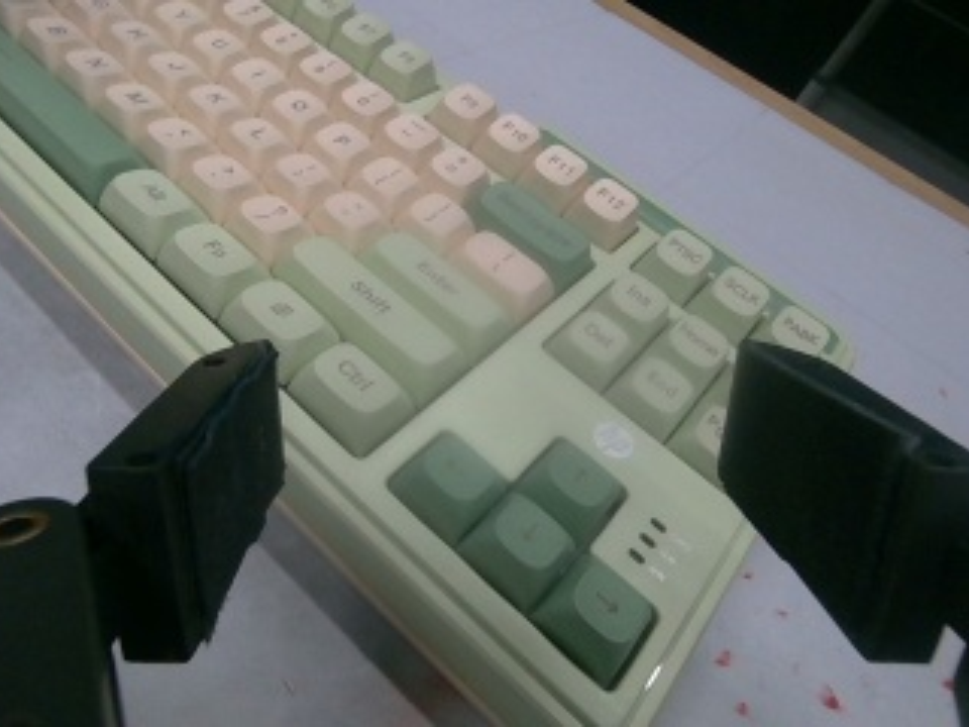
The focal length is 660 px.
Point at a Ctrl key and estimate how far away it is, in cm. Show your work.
Location: (346, 389)
Edge pixels: (315, 361), (390, 436)
Size in pixels = √((390 − 315)² + (436 − 361)²) = 106 px
Actual size ≈ 2.2 cm
Depth = focal length × actual size ÷ size in pixels = 660 × 2.2 ÷ 106 = 13.7 cm
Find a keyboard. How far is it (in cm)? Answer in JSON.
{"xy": [234, 156], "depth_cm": 18.1}
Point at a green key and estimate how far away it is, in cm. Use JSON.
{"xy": [80, 143], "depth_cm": 16.4}
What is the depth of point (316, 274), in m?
0.155
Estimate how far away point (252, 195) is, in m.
0.169
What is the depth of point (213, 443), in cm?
7.3
